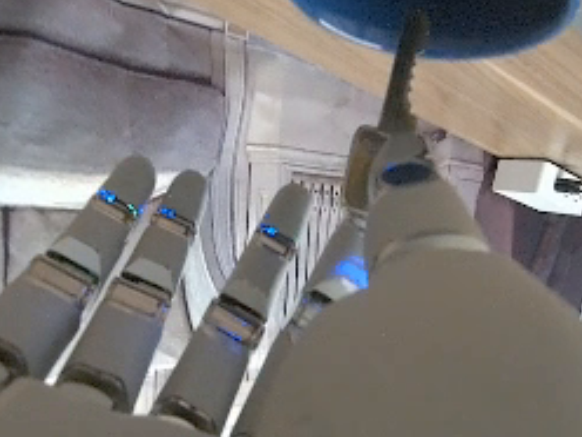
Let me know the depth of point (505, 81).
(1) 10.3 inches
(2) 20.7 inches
2
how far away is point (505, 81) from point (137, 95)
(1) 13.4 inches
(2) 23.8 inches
1
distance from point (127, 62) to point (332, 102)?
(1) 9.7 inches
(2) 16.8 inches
1
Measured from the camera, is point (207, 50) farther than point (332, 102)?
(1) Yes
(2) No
2
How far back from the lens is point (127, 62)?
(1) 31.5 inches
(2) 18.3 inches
2
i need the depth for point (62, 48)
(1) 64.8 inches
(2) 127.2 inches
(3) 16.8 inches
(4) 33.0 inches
3
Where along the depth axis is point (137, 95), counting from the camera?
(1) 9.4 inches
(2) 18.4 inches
2
